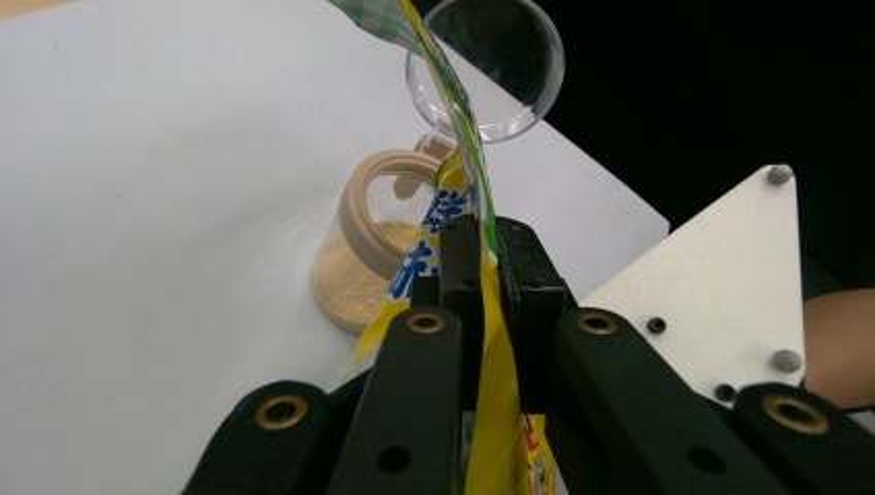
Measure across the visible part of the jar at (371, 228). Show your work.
True size ≈ 11.3 cm
Endpoints: (328, 316), (411, 150)
Apparent size = sqrt((411 - 328)^2 + (316 - 150)^2) = 186 px
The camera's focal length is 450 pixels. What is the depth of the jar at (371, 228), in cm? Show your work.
Depth = focal length * true size / apparent size = 450 * 11.3 / 186 = 27.3 cm
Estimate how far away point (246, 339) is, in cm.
25.4
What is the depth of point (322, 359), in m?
0.267
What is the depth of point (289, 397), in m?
0.062
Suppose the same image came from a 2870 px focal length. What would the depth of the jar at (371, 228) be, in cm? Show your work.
Depth = focal length * true size / apparent size = 2870 * 11.3 / 186 = 174.4 cm
